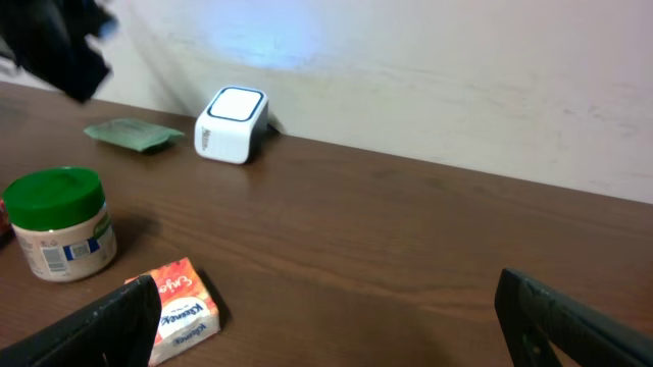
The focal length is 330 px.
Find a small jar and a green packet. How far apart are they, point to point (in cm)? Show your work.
Small jar: at (55, 204), depth ≈ 25.0 cm
Green packet: at (135, 134), depth ≈ 51.7 cm
Offset in the image plane ≈ 13.0 cm
Depth offset = 51.7 - 25.0 = 26.7 cm
Straight-line distance = √(offset in the image plane² + depth offset²) = √(13.0² + 26.7²) = 29.7 cm
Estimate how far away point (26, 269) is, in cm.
29.3
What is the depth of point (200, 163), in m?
0.50
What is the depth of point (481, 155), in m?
0.58
